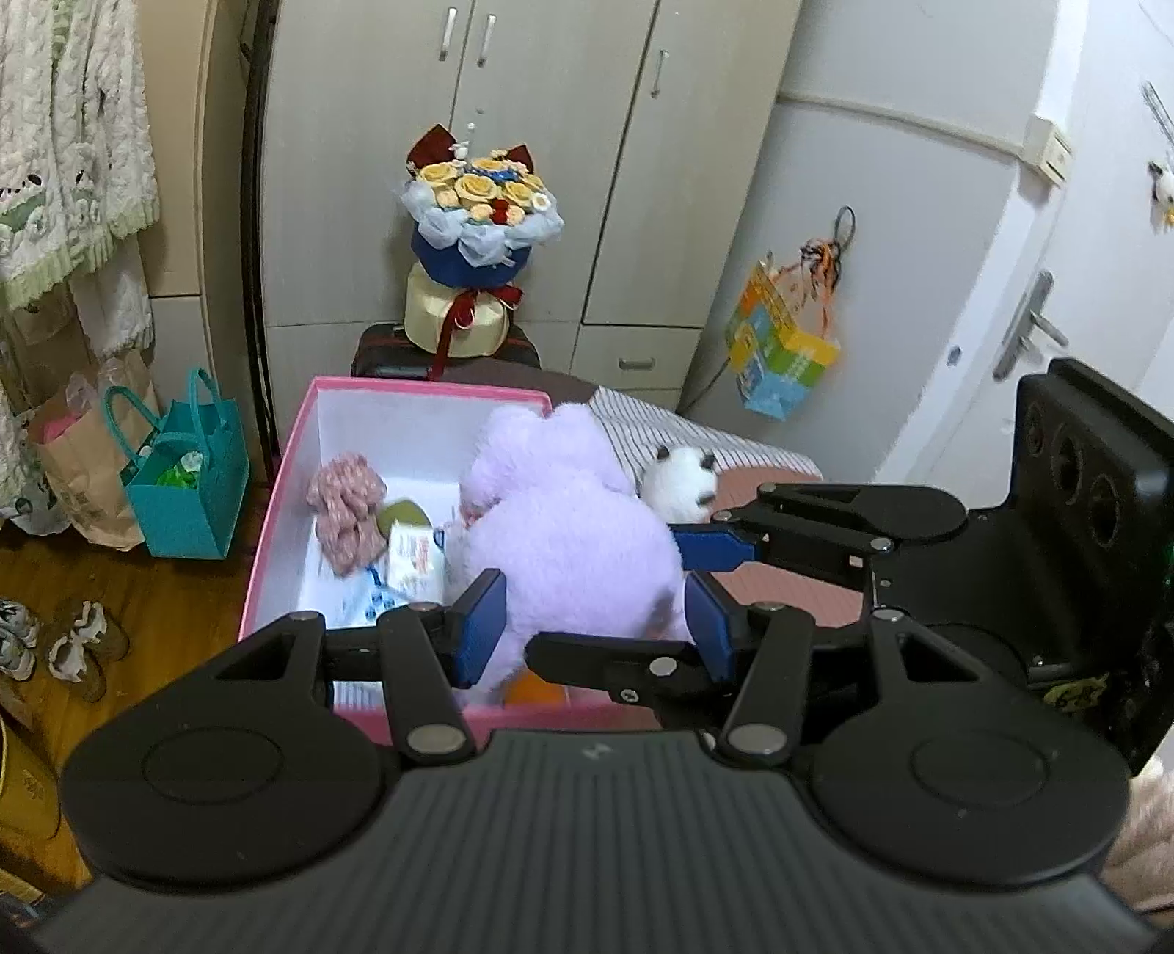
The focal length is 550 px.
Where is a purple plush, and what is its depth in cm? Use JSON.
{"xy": [588, 561], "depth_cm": 16.0}
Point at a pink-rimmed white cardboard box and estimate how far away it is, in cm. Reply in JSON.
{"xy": [417, 432], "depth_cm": 46.3}
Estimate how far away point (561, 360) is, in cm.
129.2
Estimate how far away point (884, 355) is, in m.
0.850
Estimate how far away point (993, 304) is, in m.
0.689
